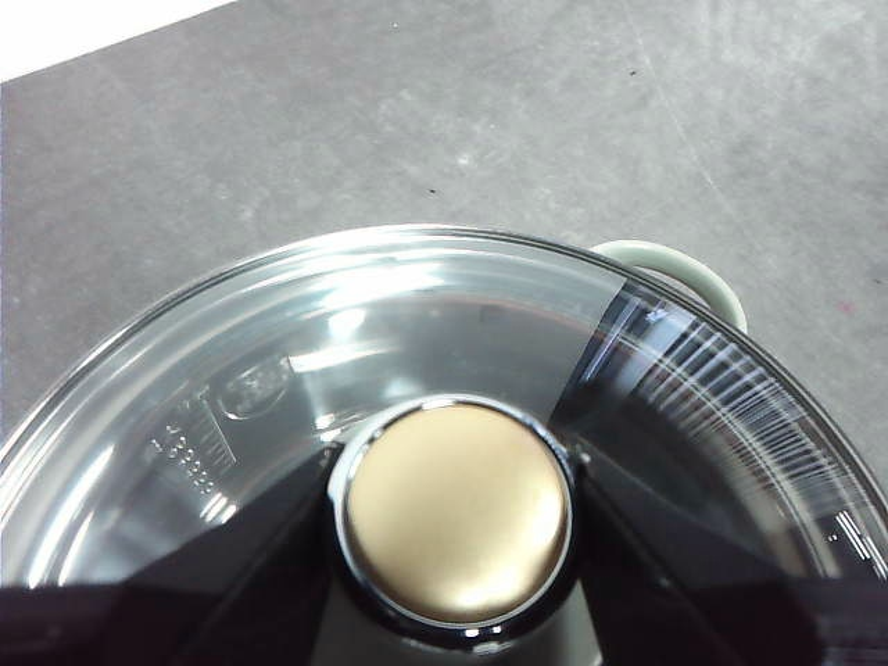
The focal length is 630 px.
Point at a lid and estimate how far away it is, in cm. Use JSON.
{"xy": [627, 405], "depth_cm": 21.0}
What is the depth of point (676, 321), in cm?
20.3
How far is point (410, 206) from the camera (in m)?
0.420
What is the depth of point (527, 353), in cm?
20.9
